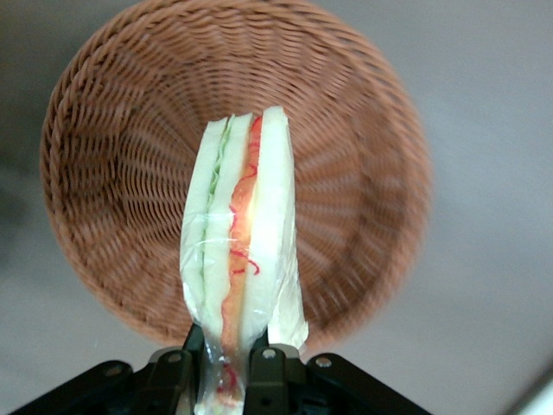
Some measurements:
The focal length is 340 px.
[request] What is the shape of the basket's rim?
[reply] The rim of the basket is round.
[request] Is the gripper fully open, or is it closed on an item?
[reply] Closed on an item
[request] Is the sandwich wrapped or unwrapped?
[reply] The sandwich is wrapped in clear plastic.
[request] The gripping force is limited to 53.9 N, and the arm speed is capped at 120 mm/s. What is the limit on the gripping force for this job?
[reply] 53.9 N
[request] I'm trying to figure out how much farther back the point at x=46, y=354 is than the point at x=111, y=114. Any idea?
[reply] Around 11.5 cm.
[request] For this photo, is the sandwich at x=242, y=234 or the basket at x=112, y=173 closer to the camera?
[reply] The sandwich.
